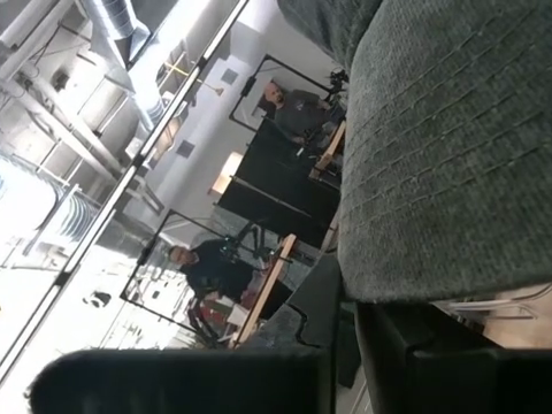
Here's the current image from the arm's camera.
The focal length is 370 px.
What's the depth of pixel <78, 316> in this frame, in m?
3.530 metres

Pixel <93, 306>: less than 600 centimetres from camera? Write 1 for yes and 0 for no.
1

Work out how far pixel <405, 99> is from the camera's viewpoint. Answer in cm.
9.1 centimetres

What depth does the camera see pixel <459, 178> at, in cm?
7.6 centimetres

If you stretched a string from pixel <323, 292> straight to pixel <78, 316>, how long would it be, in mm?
4003 millimetres

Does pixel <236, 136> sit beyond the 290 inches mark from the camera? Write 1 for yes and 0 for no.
0

